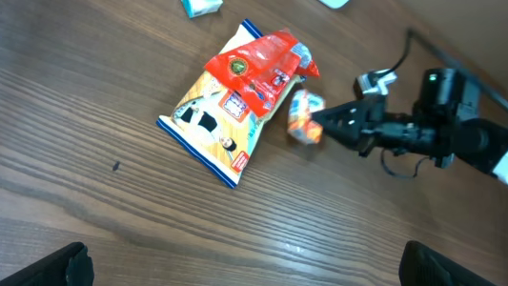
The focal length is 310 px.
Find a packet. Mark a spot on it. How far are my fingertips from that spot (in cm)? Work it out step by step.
Where the fingertips would meet: pixel (243, 258), depth ≈ 9.5 cm
Packet: pixel (213, 123), depth ≈ 41.1 cm
Ahead = object depth - fingertip depth = 41.1 - 9.5 = 31.6 cm
Right of the fingertips ≈ -4.4 cm
Down from the fingertips ≈ -6.8 cm
Total distance = √(ahead² + right² + down²) = √(31.6² + (-4.4)² + (-6.8)²) = 32.6 cm
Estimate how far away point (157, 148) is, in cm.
40.8
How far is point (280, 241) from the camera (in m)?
0.475
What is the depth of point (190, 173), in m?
0.424
